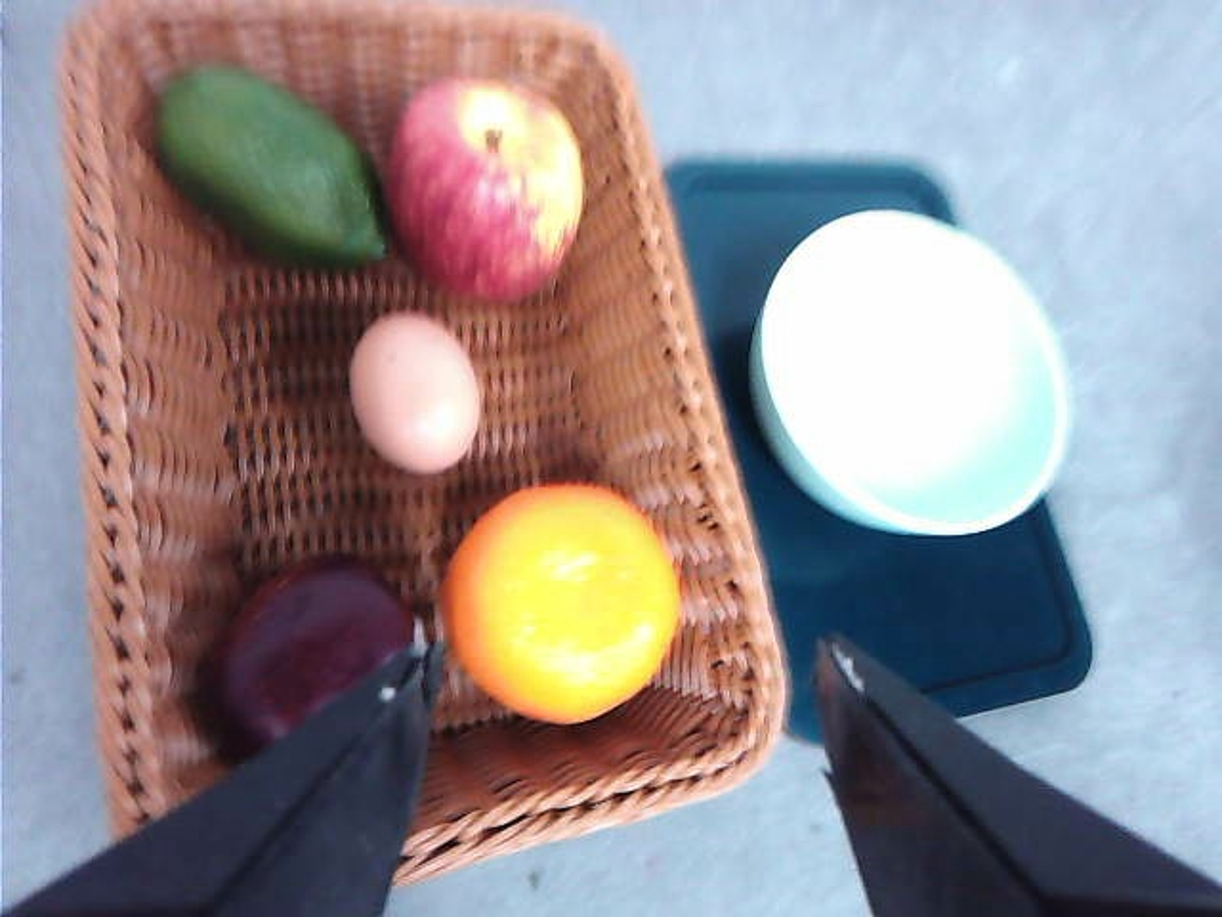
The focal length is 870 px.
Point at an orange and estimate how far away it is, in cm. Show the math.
Position in the image: (562, 583)
Edge pixels: (464, 666), (658, 537)
Size in pixels = √((658 - 464)² + (666 - 537)²) = 233 px
Physical size ≈ 7.4 cm
Distance from the camera = focal length · physical size / size in pixels = 870 · 7.4 / 233 = 27.6 cm
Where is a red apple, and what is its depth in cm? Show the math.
Position in the image: (485, 186)
Edge pixels: (463, 294), (505, 84)
Size in pixels = √((505 - 463)² + (294 - 84)²) = 214 px
Physical size ≈ 7.7 cm
Distance from the camera = focal length · physical size / size in pixels = 870 · 7.7 / 214 = 31.3 cm
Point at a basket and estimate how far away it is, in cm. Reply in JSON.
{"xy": [231, 469], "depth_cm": 30.4}
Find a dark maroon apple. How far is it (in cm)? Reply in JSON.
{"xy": [319, 625], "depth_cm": 24.5}
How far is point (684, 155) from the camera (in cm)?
42.0
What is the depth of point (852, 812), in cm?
11.2
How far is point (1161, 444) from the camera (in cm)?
46.5
